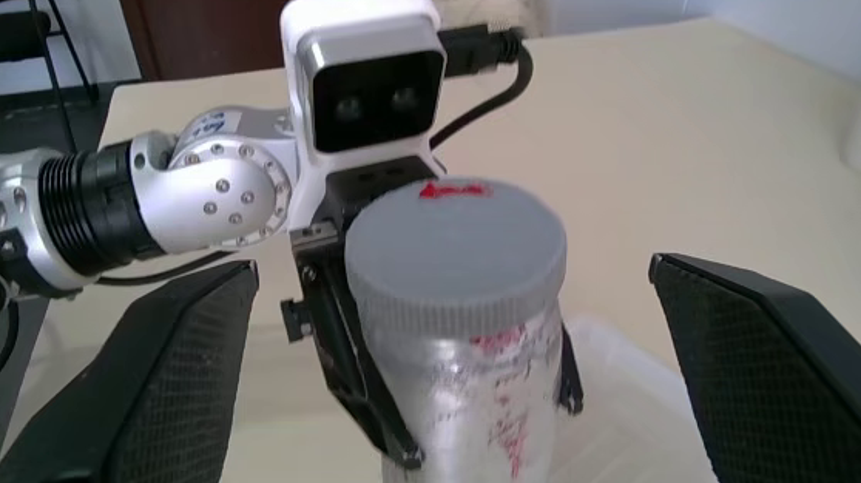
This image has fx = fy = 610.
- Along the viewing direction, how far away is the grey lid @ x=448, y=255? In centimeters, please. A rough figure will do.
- around 13 cm
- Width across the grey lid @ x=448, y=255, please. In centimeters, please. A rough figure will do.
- around 5 cm
